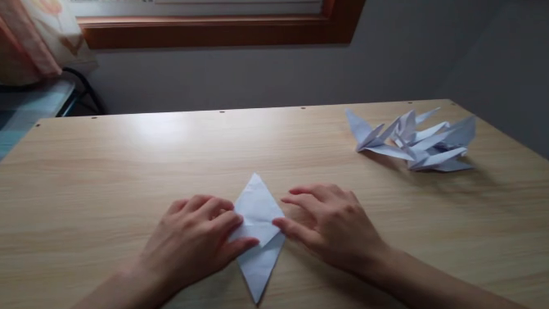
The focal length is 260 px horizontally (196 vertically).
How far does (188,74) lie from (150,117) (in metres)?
0.61

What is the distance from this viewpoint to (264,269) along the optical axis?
0.30 m

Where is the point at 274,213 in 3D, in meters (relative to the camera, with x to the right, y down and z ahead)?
(-0.001, 0.100, 0.343)

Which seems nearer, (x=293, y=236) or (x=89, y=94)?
(x=293, y=236)

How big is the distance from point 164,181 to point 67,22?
806mm

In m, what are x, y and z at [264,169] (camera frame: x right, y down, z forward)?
(-0.017, 0.032, 0.413)

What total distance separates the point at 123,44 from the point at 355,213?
0.98 meters

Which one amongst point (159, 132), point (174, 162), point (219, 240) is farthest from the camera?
point (159, 132)

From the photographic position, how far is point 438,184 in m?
0.42

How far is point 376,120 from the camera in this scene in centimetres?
62.4

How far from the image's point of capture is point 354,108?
2.034ft

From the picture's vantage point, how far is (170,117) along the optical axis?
0.50 m

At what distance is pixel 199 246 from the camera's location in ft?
0.85

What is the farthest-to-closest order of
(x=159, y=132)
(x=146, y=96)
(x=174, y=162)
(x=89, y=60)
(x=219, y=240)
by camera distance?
(x=146, y=96)
(x=89, y=60)
(x=159, y=132)
(x=174, y=162)
(x=219, y=240)

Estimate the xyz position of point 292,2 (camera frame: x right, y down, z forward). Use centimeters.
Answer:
(6.1, -71.4, 90.5)

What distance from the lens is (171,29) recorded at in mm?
796

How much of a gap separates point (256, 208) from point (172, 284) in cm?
14.2

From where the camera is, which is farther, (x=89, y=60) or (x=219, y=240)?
(x=89, y=60)

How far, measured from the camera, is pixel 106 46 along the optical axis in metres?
0.82

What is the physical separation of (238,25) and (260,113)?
530 mm

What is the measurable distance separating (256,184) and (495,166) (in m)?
0.40

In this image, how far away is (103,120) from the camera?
1.585 ft
